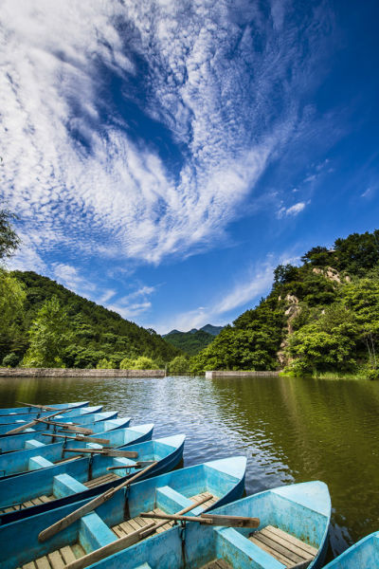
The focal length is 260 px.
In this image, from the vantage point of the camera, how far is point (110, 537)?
3768mm

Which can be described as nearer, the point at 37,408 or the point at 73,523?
the point at 73,523

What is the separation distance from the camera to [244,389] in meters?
29.9

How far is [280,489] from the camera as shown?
212 inches

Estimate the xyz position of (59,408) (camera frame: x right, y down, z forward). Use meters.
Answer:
(-7.70, 7.31, 15.30)

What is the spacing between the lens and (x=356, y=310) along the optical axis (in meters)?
44.7

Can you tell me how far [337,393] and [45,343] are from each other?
48.6 m

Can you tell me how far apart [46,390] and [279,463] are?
27.5 meters

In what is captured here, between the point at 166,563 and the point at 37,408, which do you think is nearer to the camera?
the point at 166,563

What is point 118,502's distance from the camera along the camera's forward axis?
16.1 feet

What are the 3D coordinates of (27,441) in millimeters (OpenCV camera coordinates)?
(-5601, 5437, 8977)

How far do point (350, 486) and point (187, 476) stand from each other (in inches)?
199

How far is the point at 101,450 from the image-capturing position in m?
7.14

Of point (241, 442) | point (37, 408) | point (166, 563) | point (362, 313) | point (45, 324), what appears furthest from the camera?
point (45, 324)

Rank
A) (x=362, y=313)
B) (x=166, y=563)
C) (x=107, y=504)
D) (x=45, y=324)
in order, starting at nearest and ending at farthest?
(x=166, y=563) → (x=107, y=504) → (x=362, y=313) → (x=45, y=324)

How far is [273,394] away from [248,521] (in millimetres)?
23354

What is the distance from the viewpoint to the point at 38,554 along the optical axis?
150 inches

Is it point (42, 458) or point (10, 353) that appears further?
point (10, 353)

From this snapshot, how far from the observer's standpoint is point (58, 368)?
4641 centimetres

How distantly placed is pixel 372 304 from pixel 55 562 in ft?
166

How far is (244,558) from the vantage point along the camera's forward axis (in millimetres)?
3564

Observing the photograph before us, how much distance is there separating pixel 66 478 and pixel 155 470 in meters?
2.31

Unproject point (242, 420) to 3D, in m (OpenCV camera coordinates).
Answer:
(3.12, 8.07, 15.38)
